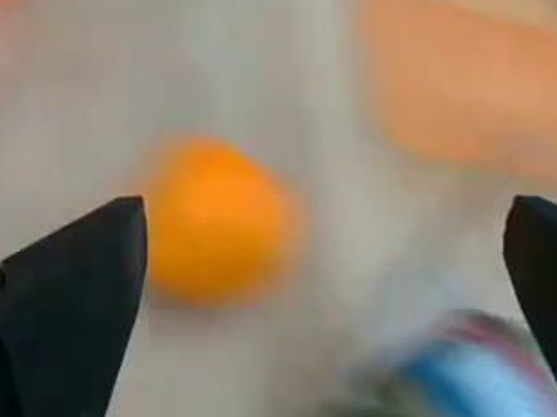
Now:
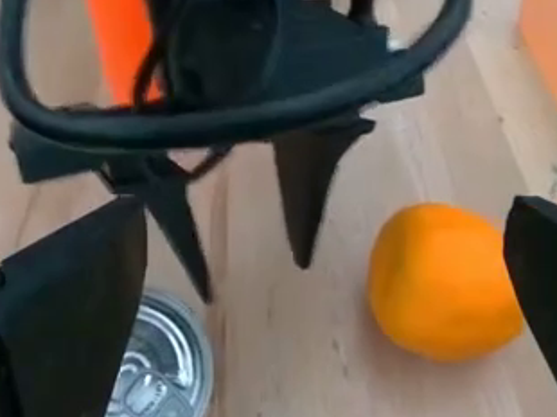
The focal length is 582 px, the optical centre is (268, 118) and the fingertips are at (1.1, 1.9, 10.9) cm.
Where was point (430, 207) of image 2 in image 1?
[210, 143]
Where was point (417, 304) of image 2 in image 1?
[181, 236]
